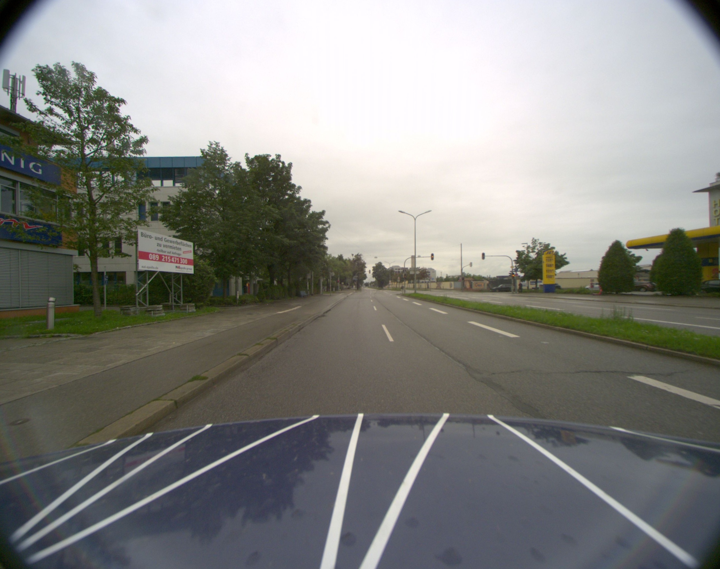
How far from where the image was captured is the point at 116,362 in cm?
523

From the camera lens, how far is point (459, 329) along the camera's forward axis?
30.3ft

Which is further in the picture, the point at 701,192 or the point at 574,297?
the point at 701,192

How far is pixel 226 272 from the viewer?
17.1m

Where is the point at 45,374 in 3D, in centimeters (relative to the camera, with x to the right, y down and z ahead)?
(-559, 154, 447)

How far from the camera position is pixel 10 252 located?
1135cm

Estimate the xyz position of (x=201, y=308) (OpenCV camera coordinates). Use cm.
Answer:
(-840, 111, 1332)

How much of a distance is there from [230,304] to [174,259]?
7.14 m

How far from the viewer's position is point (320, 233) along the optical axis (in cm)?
2501

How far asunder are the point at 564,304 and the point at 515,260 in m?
18.3

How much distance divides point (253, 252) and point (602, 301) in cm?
2923

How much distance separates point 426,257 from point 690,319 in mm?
28441

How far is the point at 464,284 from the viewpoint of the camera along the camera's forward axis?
199 feet

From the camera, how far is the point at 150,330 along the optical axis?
27.7 feet

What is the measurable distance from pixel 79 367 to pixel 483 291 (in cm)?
5862

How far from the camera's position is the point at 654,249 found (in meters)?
24.6

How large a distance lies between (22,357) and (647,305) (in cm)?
2977

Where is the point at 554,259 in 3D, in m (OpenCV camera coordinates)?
(26.28, -3.87, 34.51)

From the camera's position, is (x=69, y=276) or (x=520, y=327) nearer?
(x=520, y=327)

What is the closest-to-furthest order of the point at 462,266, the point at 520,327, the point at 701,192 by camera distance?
the point at 520,327, the point at 701,192, the point at 462,266

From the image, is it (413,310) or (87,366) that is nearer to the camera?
(87,366)

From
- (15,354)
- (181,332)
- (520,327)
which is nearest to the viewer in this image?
(15,354)

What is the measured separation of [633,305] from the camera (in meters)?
18.4
